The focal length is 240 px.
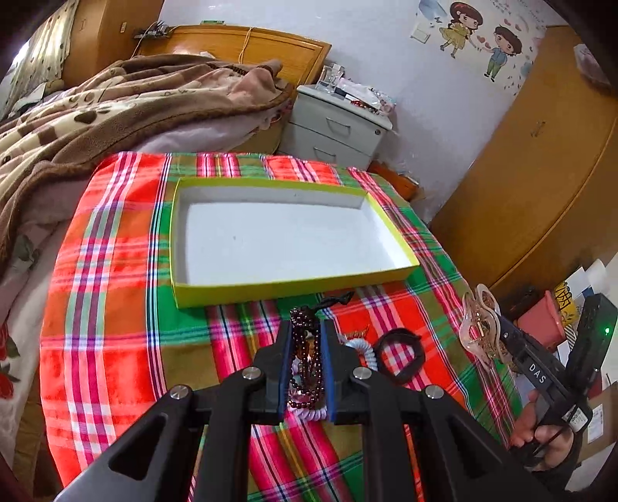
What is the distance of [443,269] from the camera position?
36.1 cm

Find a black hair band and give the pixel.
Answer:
[402,355]

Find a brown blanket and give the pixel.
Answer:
[97, 116]

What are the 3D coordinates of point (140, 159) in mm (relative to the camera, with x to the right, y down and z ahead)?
(-246, -158, 264)

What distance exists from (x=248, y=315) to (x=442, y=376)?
9.10 inches

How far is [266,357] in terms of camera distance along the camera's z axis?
0.08 metres

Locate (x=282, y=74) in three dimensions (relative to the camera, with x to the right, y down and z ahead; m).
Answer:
(-0.124, -1.015, 0.956)

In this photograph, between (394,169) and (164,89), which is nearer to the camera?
(164,89)

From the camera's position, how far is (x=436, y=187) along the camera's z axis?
128.0 cm

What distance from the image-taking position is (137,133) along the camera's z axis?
342 millimetres

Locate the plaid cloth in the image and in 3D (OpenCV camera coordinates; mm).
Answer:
[116, 270], at (-178, 5, 171)

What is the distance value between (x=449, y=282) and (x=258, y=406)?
0.38 metres

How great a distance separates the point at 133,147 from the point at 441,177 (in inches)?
59.77

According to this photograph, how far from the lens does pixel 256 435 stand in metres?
0.14

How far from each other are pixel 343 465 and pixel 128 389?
0.17 m

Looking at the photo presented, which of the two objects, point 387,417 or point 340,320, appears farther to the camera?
point 340,320

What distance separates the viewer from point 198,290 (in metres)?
0.17

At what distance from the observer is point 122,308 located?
6.09 inches

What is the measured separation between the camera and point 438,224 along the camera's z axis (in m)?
1.32

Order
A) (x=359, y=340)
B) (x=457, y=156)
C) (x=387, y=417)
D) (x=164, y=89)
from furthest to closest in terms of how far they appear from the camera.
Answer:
1. (x=457, y=156)
2. (x=164, y=89)
3. (x=359, y=340)
4. (x=387, y=417)

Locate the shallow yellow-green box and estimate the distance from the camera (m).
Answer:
[270, 290], 0.200 m
